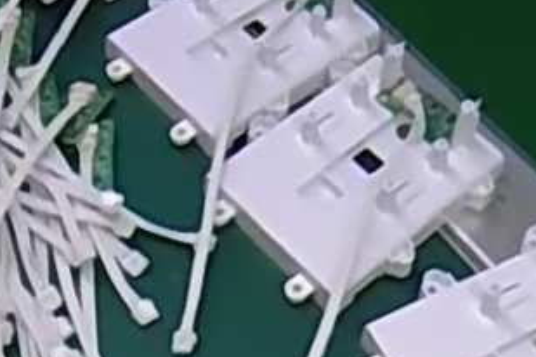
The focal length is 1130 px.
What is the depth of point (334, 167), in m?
0.353
